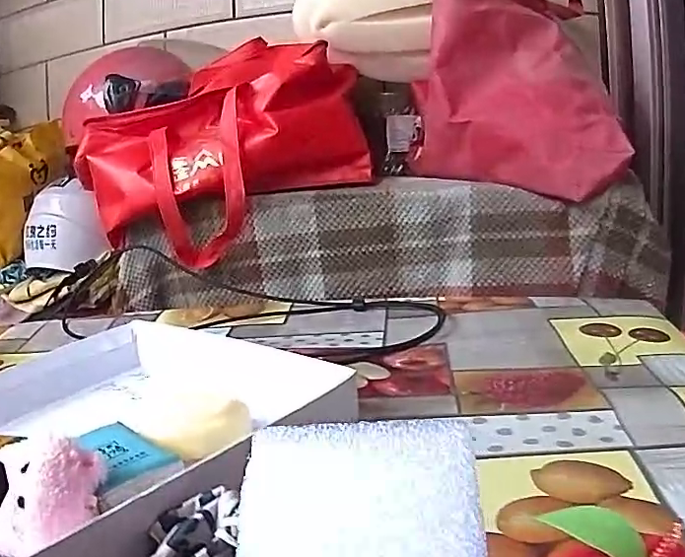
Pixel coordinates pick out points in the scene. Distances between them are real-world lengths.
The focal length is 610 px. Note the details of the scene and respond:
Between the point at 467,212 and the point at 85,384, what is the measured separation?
47.8cm

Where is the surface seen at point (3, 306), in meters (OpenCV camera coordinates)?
(-0.555, 0.018, 0.894)

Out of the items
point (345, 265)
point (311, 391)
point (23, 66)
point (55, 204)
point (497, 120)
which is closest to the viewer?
point (311, 391)

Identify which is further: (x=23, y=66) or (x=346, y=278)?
(x=23, y=66)

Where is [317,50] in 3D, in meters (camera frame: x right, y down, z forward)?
(-0.033, -0.305, 0.770)

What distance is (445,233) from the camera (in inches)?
29.37

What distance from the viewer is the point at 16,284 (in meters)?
0.930

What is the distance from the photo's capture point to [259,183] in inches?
30.47

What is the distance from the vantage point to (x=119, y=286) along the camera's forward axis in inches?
33.05

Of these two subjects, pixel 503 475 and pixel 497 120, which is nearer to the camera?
pixel 503 475

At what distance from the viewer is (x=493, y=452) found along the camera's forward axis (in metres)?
0.331

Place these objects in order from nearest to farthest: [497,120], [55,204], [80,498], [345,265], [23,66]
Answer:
[80,498] → [497,120] → [345,265] → [55,204] → [23,66]

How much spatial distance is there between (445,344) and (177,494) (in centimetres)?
32.0

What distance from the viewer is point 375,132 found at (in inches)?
36.19

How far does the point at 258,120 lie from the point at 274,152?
0.151 feet

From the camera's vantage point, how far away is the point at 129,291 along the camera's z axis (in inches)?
33.18

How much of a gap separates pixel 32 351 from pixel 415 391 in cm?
44.6

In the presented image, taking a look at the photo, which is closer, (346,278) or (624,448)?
(624,448)

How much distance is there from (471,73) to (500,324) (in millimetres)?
341

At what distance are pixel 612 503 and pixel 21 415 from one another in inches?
16.48

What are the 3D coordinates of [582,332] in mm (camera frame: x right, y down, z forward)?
(217, 42, 521)

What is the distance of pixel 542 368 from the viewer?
1.481ft

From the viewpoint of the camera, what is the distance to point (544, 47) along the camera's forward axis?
0.708 meters
